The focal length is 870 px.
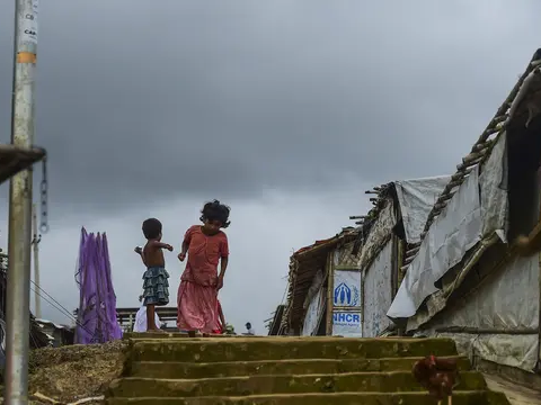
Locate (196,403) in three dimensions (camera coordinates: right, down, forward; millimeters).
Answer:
(-629, 1714, 7403)

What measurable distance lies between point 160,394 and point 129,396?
270mm

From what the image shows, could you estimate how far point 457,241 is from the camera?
11375 mm

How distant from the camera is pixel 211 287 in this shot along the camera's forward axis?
35.8 ft

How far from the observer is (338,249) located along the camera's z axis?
23.3m

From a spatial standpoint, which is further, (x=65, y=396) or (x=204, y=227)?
(x=204, y=227)

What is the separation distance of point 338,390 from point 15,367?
2937mm

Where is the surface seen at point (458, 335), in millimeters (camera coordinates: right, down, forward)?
(2682, 1909, 12389)

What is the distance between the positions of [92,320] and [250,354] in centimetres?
912

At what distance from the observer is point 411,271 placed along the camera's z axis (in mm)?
14376

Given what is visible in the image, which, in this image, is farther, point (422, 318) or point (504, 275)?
point (422, 318)

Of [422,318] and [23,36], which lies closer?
[23,36]

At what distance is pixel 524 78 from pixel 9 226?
5083 millimetres

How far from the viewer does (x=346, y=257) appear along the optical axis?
23.1 meters

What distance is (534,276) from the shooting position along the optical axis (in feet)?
30.0

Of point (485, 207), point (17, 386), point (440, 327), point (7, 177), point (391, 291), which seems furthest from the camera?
point (391, 291)

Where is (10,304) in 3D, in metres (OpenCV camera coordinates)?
(-1.90, 0.74, 6.35)

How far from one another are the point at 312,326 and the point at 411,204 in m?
11.2

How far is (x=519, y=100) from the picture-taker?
866 centimetres

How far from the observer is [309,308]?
28.2 metres

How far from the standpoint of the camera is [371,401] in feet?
24.7

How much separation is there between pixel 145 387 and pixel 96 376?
8.61ft

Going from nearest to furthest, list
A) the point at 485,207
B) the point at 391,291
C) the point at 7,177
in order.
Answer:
the point at 7,177 < the point at 485,207 < the point at 391,291
